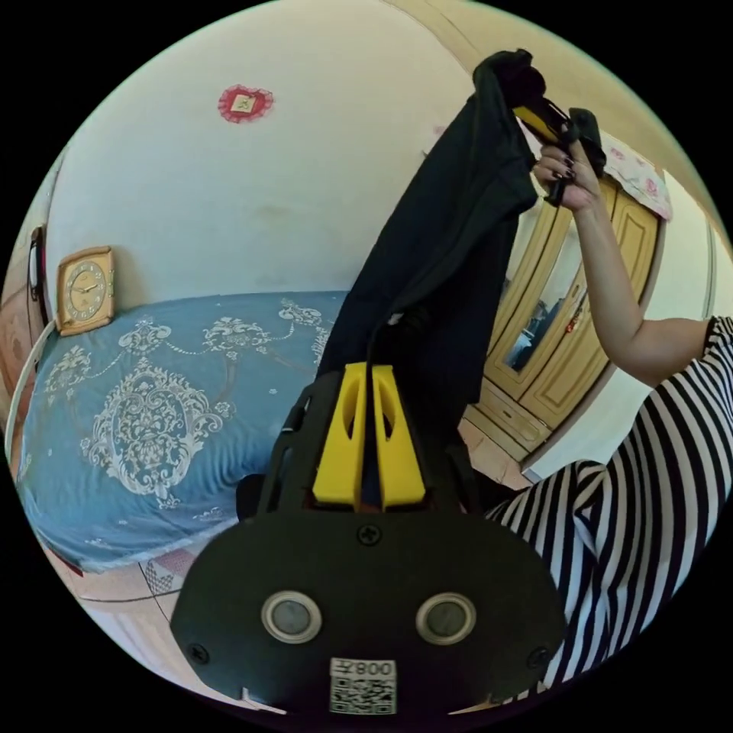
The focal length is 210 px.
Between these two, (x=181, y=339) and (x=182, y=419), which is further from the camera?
(x=181, y=339)

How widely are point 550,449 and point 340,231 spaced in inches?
89.44

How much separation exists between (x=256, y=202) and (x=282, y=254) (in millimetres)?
369

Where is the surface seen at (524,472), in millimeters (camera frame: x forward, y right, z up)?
(1425, 1323, -854)

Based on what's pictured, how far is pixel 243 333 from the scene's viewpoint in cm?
82.2

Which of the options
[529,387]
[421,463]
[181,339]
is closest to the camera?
[421,463]

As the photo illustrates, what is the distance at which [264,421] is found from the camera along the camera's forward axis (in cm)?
54.5

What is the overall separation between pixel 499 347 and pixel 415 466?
5.334 ft

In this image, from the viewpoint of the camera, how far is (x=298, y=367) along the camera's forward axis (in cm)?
77.5

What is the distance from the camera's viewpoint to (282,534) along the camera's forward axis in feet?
0.149

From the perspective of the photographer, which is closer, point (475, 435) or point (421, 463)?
point (421, 463)

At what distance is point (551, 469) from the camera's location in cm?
127.1

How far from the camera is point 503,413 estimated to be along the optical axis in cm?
151.6

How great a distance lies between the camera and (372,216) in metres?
1.369

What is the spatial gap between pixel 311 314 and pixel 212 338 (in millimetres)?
561

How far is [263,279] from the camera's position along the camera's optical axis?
117.8 cm

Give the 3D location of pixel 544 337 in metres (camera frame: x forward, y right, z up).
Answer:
(1.129, 1.167, 0.237)

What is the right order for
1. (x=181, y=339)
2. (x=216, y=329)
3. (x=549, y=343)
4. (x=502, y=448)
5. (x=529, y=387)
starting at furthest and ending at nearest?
(x=502, y=448), (x=529, y=387), (x=549, y=343), (x=216, y=329), (x=181, y=339)

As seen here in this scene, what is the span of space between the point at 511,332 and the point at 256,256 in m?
1.735

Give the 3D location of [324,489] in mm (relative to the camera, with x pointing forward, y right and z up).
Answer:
(62, -15, -38)

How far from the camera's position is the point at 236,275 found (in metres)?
1.037

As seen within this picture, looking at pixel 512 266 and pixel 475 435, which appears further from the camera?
pixel 475 435

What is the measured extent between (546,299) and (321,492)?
1.663m
